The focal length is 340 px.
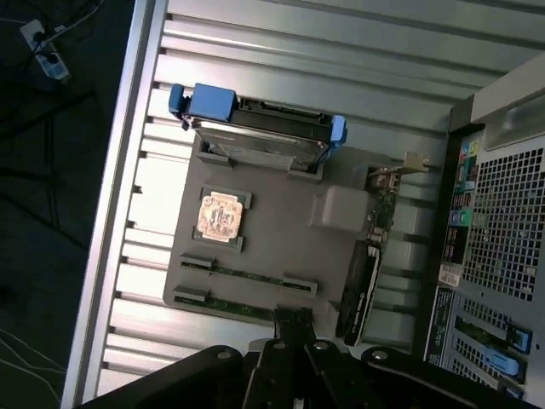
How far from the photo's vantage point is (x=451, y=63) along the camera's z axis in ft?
1.223

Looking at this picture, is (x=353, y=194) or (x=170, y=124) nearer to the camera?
(x=353, y=194)

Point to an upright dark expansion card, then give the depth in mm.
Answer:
(362, 286), 290 mm

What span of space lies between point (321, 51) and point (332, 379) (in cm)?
36.7

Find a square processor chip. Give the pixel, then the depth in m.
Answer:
[221,215], 0.350 m

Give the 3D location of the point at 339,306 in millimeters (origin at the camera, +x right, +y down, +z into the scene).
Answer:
(71, 103, 352)

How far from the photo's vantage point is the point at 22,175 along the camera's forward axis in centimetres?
114.7

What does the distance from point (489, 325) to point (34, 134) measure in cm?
142.9

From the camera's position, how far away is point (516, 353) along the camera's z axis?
0.757 ft

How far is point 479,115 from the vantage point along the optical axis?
0.994ft

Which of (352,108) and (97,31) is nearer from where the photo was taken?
(352,108)

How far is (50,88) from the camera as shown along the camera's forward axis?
3.895 feet

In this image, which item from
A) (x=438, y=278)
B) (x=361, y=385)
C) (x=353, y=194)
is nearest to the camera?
(x=361, y=385)

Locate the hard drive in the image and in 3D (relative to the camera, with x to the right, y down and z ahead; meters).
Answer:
(260,129), at (-0.007, -0.052, 0.219)

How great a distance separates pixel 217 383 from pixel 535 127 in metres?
0.289

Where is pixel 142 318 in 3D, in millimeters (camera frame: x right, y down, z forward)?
(-144, 122, 372)

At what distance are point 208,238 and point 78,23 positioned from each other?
4.183ft

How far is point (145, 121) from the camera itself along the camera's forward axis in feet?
1.238

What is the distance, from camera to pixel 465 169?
1.100 ft

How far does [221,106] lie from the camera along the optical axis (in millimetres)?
214
